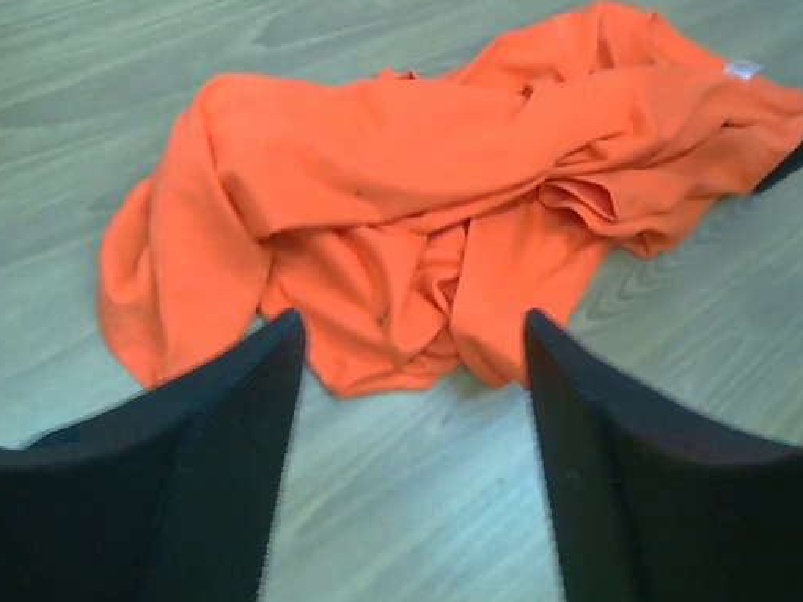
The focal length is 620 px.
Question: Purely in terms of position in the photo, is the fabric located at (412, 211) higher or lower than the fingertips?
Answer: higher

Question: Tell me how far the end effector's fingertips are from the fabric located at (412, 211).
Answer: approx. 8.6 in

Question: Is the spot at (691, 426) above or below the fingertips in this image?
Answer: below

